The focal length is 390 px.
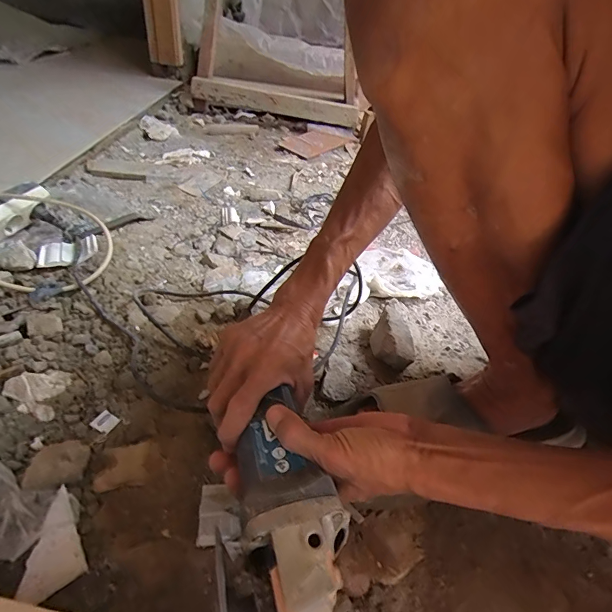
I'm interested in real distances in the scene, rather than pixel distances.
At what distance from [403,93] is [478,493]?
0.866 feet

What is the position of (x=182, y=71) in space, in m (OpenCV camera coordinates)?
(-0.546, -1.038, 1.719)

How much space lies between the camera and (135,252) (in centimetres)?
69.0

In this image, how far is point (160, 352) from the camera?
523mm

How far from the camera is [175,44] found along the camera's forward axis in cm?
160.1

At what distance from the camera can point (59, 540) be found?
32.9 centimetres

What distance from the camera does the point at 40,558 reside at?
319mm

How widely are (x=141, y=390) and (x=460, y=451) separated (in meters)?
0.37

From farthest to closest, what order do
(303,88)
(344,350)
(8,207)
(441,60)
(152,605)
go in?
1. (303,88)
2. (8,207)
3. (344,350)
4. (152,605)
5. (441,60)

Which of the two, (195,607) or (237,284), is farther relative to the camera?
(237,284)

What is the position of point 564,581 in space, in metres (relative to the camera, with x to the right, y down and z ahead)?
(0.233, 0.248, 0.351)

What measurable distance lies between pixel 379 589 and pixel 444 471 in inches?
5.40

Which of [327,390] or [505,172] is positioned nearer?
[505,172]

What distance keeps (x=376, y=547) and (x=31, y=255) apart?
2.073ft

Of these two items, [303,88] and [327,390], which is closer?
[327,390]

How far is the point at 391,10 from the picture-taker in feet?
0.50

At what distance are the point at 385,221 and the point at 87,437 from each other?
0.41 m

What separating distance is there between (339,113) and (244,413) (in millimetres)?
1340

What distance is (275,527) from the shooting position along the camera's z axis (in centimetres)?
25.2

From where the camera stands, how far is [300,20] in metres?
2.19

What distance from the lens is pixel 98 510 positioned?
360 millimetres

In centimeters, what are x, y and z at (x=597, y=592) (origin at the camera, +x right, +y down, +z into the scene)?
(25.7, 25.3, 34.3)

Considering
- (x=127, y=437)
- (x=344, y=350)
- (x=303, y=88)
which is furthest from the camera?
(x=303, y=88)
